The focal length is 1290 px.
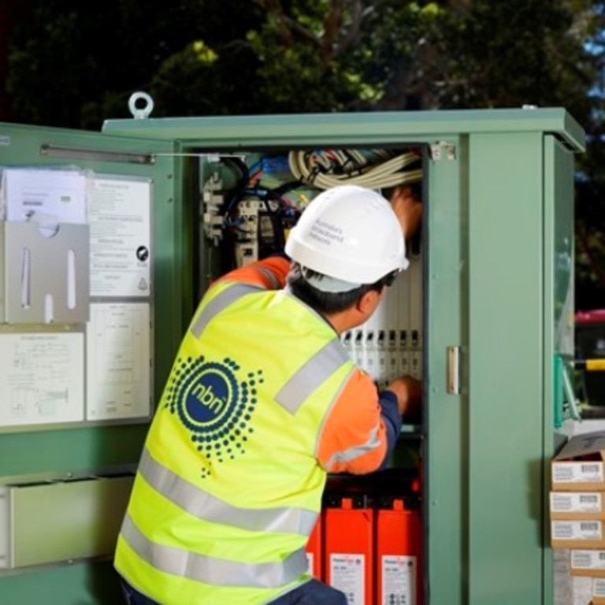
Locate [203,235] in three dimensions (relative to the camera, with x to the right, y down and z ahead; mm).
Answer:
(-327, -223, 4277)

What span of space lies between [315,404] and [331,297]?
0.33 m

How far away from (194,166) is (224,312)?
1.01m

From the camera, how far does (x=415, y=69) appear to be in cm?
1597

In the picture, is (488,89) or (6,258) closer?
(6,258)

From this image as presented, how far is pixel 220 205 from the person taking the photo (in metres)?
4.33

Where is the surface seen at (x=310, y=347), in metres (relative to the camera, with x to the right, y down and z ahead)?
(0.02, 0.11, 3.22)

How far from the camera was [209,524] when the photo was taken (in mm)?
3209

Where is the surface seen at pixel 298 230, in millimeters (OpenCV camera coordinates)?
(-12, -197, 3537)

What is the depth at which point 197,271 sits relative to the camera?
4.23 m

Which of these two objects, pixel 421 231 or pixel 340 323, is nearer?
pixel 340 323

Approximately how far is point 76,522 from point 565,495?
58.9 inches

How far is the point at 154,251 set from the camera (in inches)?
163

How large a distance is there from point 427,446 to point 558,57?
39.3 ft

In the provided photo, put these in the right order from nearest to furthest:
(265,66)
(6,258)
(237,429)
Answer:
1. (237,429)
2. (6,258)
3. (265,66)

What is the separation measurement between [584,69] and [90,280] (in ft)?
42.1

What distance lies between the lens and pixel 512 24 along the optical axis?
48.5 ft

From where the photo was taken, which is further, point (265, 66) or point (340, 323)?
point (265, 66)

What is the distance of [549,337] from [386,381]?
24.0 inches

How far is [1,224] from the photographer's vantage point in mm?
3803

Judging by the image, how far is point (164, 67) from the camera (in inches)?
574

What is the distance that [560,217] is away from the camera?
14.2ft

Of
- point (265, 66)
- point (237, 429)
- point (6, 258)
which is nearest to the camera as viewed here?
point (237, 429)
